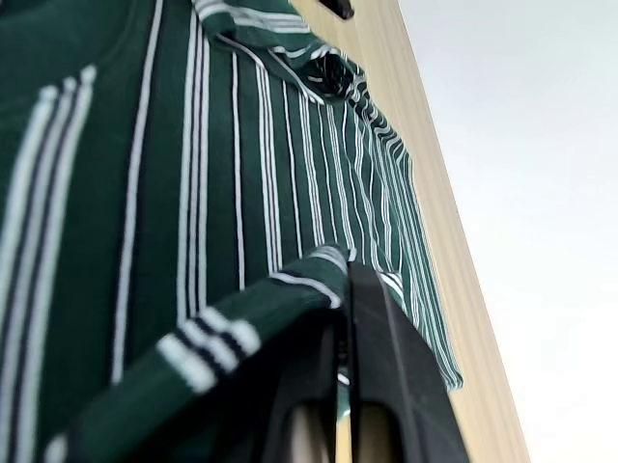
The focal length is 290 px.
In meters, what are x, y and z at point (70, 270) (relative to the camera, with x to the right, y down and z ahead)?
(-0.080, 0.007, 0.096)

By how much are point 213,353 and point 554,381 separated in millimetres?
665

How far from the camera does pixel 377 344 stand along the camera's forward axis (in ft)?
0.199

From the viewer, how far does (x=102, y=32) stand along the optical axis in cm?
12.2

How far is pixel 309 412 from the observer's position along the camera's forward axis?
0.055 metres

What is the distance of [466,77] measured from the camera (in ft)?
1.973

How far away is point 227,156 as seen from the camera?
16.1cm

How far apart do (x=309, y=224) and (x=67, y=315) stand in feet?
0.466

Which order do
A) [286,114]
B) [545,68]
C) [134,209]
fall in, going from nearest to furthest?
[134,209] → [286,114] → [545,68]

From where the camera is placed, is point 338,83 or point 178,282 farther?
point 338,83

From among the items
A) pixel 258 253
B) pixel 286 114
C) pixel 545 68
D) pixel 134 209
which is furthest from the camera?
pixel 545 68

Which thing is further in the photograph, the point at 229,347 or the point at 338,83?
the point at 338,83

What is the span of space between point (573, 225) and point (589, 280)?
97mm

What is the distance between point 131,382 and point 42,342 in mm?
31

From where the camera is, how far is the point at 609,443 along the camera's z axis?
460 millimetres

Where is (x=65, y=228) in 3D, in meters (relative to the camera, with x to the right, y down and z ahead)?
(-0.083, -0.007, 0.098)

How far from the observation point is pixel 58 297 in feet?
0.301

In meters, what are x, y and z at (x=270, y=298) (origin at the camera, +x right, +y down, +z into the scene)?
(-0.012, 0.013, 0.079)

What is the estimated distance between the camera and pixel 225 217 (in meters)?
0.149

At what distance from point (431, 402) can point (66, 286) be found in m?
0.110

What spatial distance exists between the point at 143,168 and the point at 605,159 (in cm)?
67.1

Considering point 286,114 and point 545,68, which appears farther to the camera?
point 545,68

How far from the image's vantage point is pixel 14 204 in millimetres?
89
